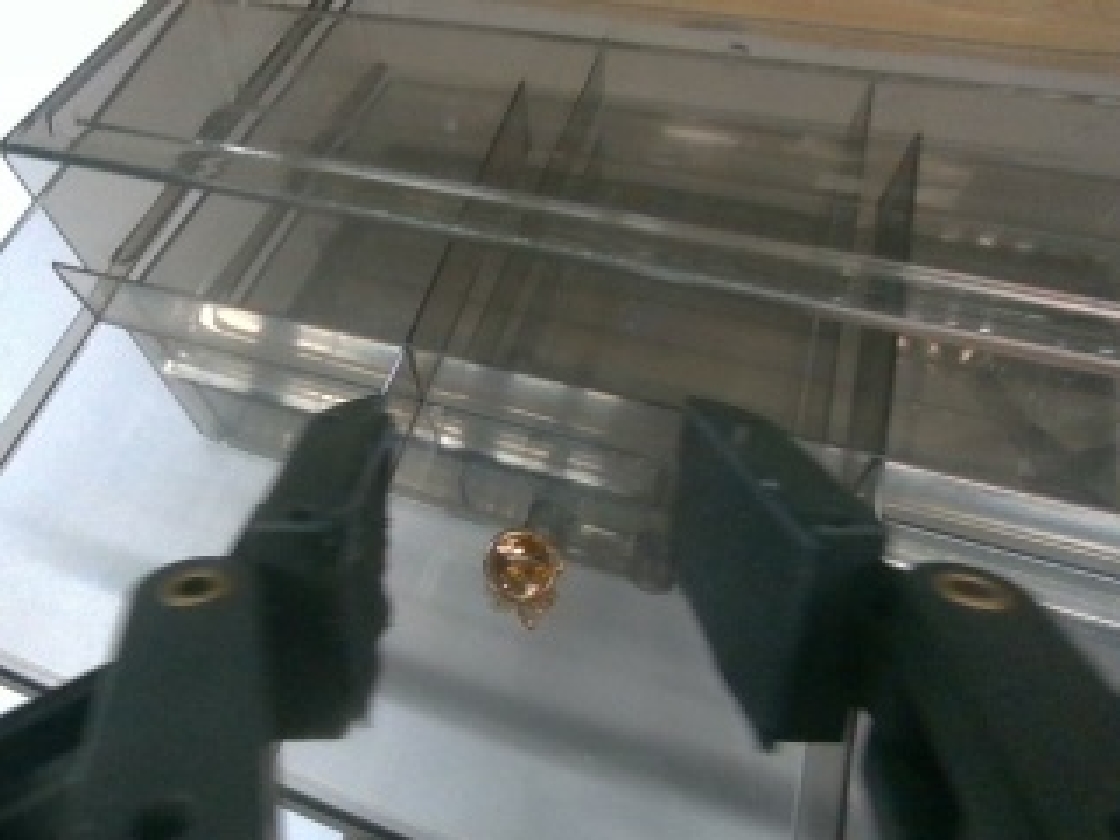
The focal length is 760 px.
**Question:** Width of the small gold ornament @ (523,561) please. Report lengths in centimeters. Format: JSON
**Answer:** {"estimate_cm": 1.3}

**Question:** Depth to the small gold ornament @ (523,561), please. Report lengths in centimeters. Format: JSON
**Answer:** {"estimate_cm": 11.4}

